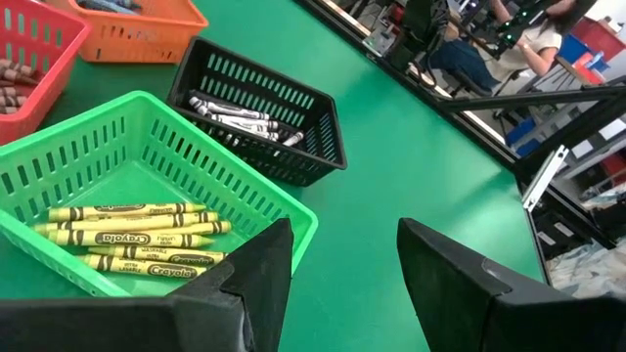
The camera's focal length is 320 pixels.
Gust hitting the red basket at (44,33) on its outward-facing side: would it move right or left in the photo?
Right
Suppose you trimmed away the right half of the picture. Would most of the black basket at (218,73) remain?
Yes
